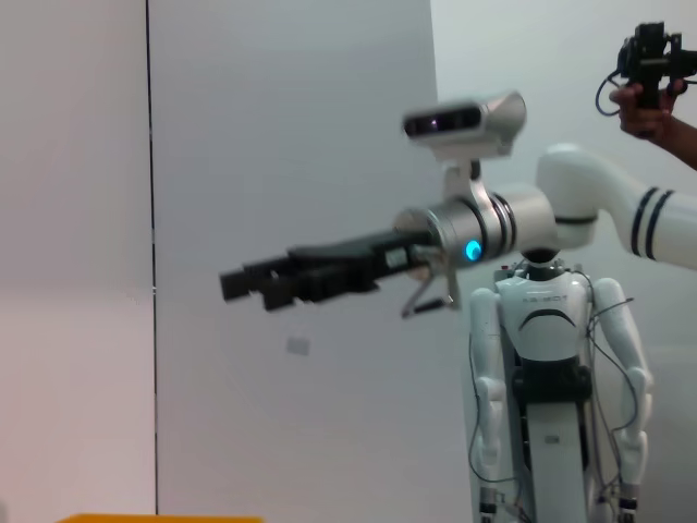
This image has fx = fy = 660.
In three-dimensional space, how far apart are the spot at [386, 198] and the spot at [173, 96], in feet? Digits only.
1.1
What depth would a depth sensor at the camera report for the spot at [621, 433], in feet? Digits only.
7.0
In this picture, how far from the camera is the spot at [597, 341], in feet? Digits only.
7.7
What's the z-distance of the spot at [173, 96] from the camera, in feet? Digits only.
3.0
